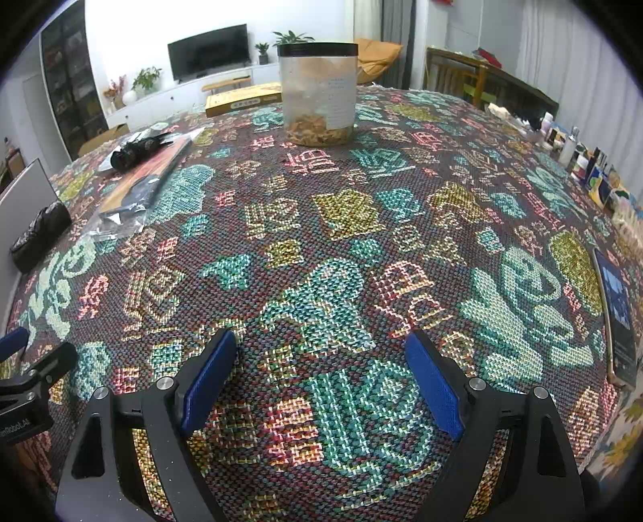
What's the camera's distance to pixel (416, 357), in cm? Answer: 9.4 cm
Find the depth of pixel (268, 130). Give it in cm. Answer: 27.2 cm
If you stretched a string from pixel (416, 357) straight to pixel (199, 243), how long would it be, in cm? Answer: 14.6 cm
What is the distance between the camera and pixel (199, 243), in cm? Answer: 15.5 cm
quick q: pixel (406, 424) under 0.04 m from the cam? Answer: Nope
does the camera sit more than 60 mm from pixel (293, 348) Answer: Yep
